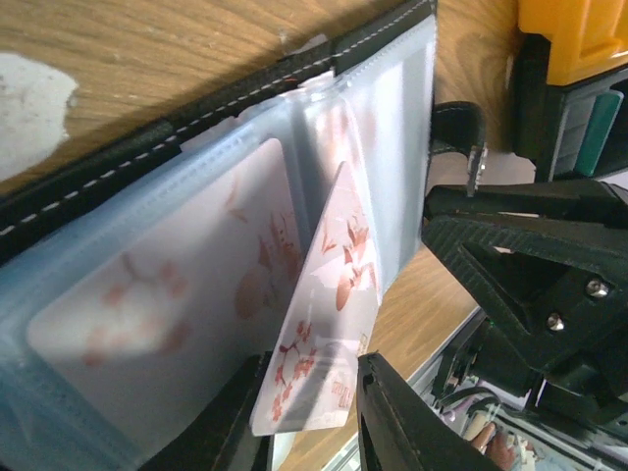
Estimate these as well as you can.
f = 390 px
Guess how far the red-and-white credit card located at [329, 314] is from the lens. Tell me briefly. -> In camera coordinates, the red-and-white credit card located at [329, 314] has a depth of 0.10 m.
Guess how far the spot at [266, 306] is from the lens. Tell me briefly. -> In camera coordinates, the spot at [266, 306] has a depth of 0.09 m.
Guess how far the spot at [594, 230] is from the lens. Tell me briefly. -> In camera coordinates, the spot at [594, 230] has a depth of 0.14 m.
